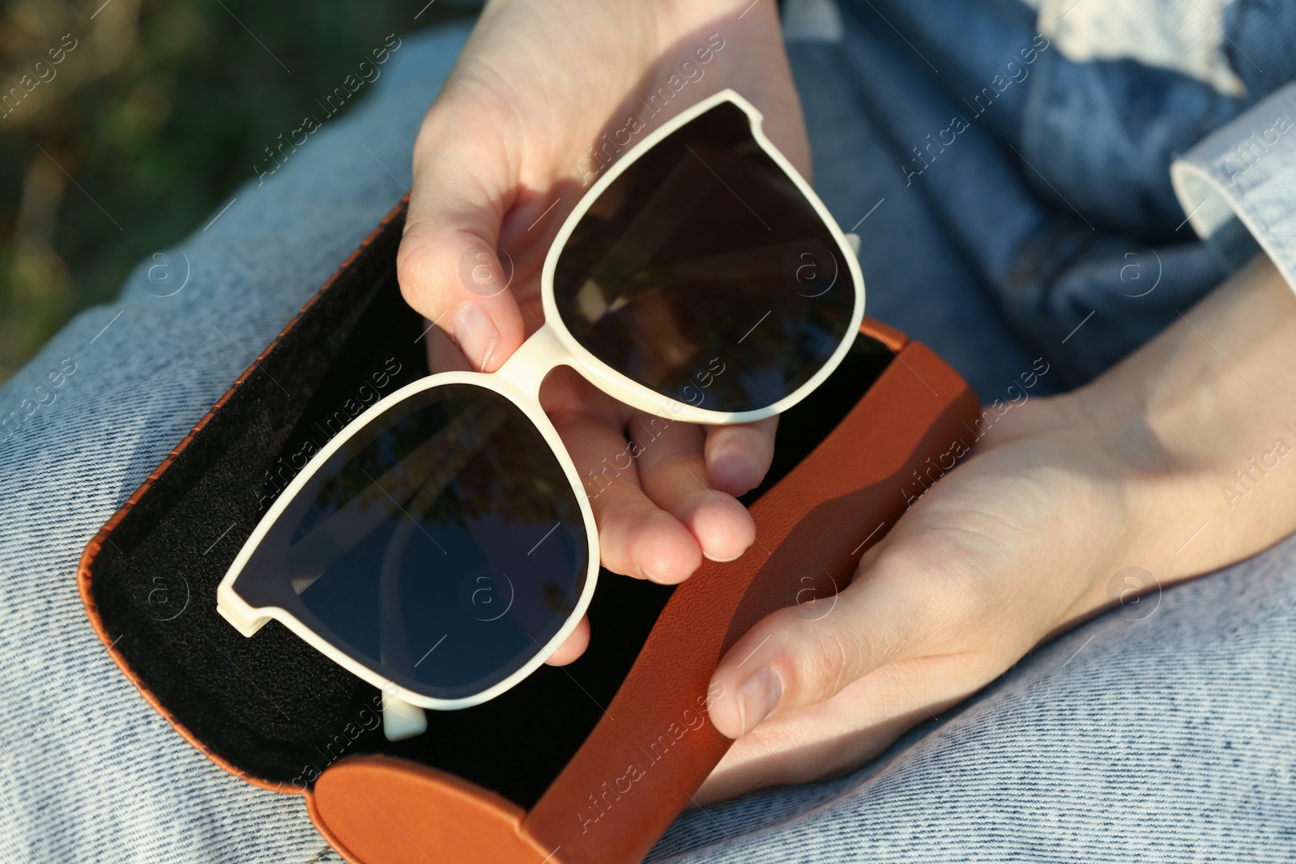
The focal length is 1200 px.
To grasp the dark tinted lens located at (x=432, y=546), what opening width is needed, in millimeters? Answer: My estimate is 57 millimeters.
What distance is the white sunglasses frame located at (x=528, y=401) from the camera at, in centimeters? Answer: 21.7 centimeters or so.
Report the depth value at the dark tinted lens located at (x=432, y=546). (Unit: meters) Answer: It's roughly 0.200 meters from the lens.
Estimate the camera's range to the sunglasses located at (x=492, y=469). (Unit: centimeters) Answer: About 21.0 centimeters from the camera.
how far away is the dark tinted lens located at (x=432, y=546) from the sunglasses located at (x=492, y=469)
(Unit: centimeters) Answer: I'd say 1.8 centimeters.
